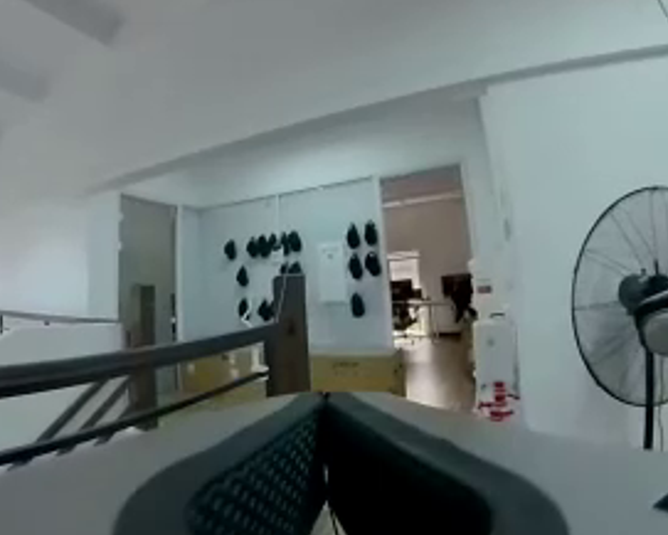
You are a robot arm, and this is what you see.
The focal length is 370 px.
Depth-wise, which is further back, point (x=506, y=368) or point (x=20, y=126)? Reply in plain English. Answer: Point (x=20, y=126), by depth.
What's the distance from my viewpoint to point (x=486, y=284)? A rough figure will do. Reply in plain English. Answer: It's 2.6 m away.
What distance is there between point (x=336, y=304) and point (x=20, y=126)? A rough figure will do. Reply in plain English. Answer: 4.4 m or so.
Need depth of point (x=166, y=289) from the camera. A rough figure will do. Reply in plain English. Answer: That's 4.2 m.
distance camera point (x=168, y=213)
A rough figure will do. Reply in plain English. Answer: I'd say 4.2 m.
